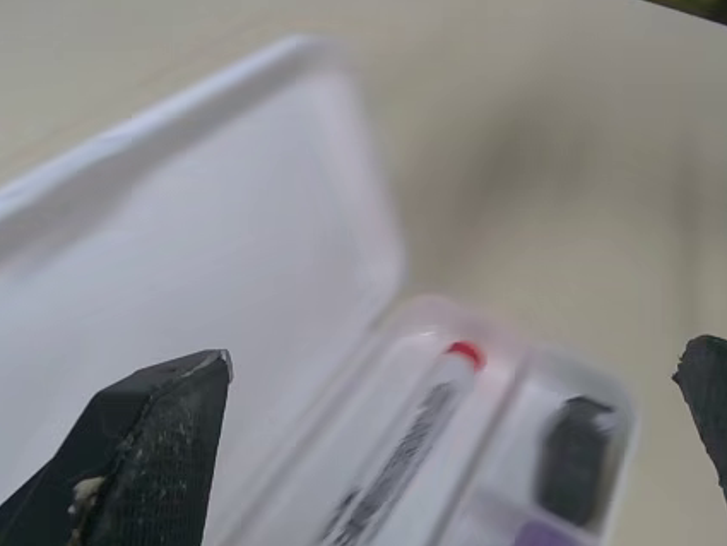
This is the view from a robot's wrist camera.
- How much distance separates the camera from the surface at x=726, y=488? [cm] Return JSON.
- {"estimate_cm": 8.5}
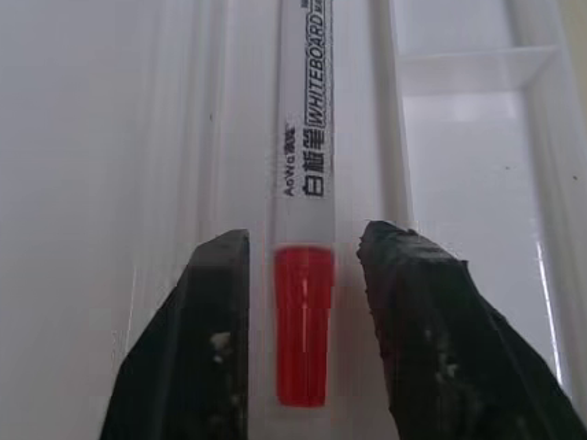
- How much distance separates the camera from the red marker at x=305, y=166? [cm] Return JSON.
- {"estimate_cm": 13.1}
